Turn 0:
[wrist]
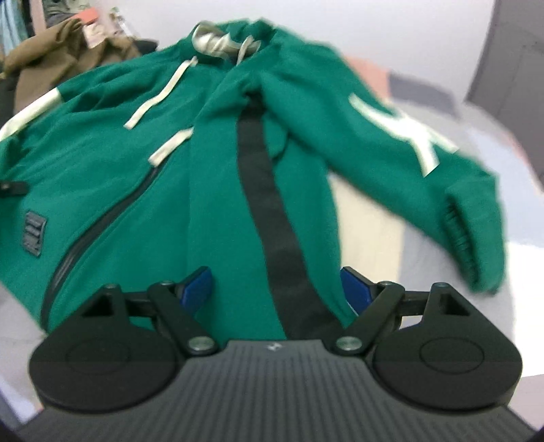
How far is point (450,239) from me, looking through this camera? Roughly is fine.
208 mm.
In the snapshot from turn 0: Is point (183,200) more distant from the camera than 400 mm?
No.
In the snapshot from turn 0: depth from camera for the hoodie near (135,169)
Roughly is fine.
257 mm.
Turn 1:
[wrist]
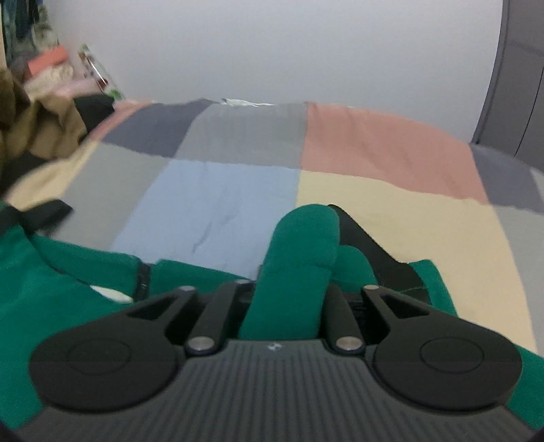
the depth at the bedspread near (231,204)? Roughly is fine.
228 mm.
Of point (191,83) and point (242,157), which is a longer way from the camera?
Point (191,83).
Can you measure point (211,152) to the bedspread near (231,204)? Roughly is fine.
89 mm.
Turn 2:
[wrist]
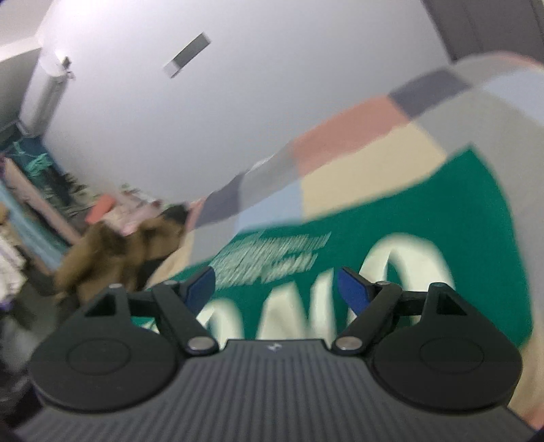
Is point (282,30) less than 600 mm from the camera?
No.
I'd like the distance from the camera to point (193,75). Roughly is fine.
1321 mm.
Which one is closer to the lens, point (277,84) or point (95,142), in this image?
Point (277,84).
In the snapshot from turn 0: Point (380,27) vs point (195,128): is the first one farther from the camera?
Yes.
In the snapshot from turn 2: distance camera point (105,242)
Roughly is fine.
562 mm.
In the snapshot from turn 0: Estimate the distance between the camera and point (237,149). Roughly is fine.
258 mm.
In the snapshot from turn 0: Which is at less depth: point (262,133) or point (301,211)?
Point (301,211).
